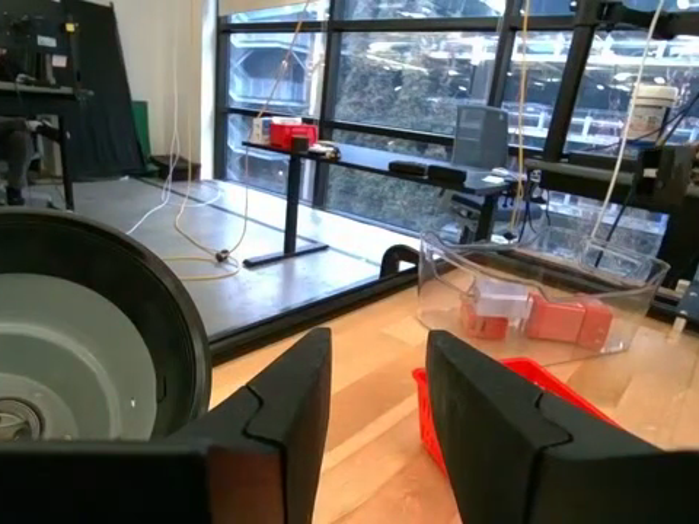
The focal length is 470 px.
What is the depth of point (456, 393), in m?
0.085
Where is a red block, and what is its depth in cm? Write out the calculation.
Position in the image: (554, 322)
Edge pixels: (530, 315), (581, 324)
Apparent size = √((581 − 530)² + (324 − 315)²) = 52 px
Real size ≈ 5.7 cm
Distance = focal length × real size ÷ apparent size = 470 × 5.7 ÷ 52 = 51.5 cm
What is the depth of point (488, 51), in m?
3.398
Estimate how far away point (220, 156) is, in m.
5.427
